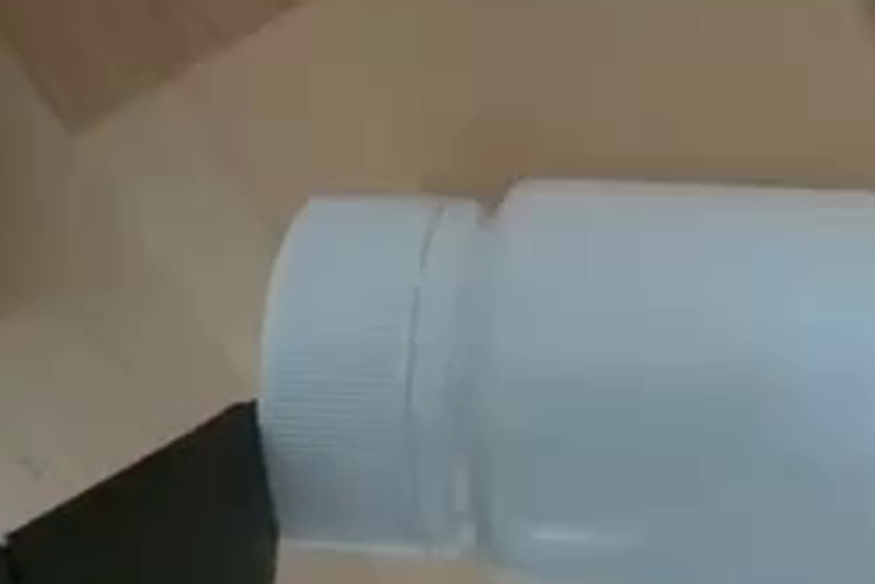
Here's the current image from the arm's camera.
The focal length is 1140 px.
Teleop here, how wide is the cap near (365, 344) so I can set the jaws?
18 mm
Please, the length of the cap near (365, 344)?
Options: 105 mm | 58 mm | 32 mm
32 mm
What is the depth value of the bottle near (628, 386)?
Options: 187 mm | 94 mm | 47 mm
94 mm
What's the distance to the cap near (365, 344) from the camera position?
Options: 48 mm | 196 mm | 97 mm | 394 mm
97 mm
